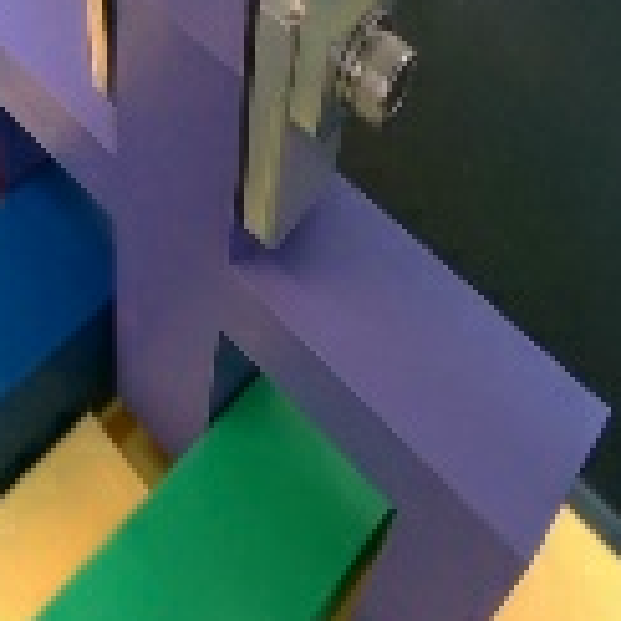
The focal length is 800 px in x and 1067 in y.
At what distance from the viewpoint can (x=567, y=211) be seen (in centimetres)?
27.9

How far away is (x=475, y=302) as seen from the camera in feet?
0.497

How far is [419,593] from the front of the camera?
15.4 cm

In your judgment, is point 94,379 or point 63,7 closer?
point 63,7

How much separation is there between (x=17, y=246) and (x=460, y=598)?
0.382 ft

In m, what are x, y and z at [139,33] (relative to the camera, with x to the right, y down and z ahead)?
(-0.029, -0.035, 0.131)

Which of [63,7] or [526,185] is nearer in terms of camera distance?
[63,7]

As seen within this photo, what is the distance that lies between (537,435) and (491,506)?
0.047 feet

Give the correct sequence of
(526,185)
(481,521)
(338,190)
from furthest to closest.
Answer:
(526,185)
(338,190)
(481,521)

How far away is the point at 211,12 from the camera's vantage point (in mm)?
126

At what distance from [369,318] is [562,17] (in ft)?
0.504

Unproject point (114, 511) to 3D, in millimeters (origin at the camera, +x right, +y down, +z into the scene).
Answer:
(-48, 37, 189)

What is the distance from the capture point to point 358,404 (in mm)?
139

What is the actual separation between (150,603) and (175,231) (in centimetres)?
5.6

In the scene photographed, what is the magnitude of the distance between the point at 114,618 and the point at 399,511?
0.187 feet

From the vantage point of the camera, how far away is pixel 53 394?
18.5 cm

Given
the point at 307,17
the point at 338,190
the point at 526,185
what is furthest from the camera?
the point at 526,185

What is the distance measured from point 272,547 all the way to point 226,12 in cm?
8.4

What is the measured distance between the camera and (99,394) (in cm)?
20.6

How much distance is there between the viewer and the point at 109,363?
7.95 inches

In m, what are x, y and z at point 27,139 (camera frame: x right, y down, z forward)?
(-0.072, -0.033, 0.195)

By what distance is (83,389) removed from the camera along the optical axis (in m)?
0.197

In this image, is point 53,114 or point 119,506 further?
point 119,506
